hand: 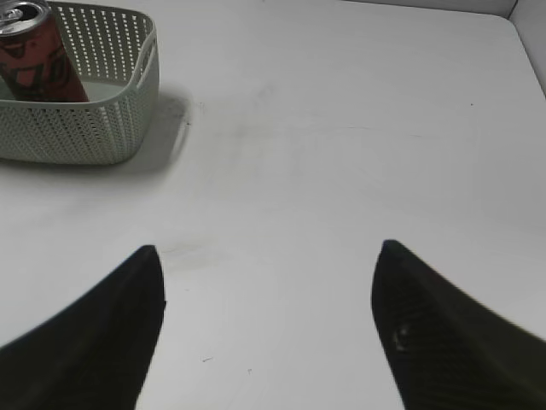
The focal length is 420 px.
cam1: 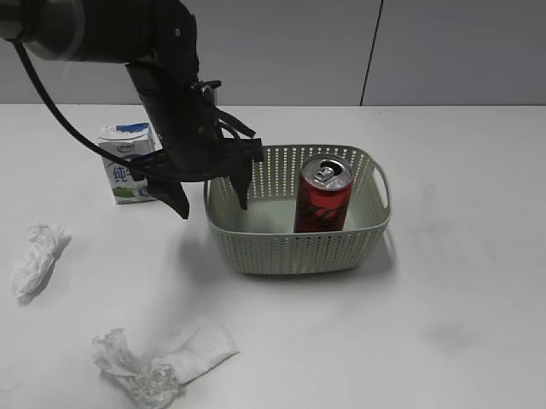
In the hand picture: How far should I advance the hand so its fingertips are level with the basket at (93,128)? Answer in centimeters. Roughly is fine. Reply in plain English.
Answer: Looking down the gripper's axis, the fingertips are behind the basket at (93,128) by 23 cm.
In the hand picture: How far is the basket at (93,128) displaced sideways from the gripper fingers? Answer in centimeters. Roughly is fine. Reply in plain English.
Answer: The lateral offset of the basket at (93,128) from the gripper fingertips is 14 cm left.
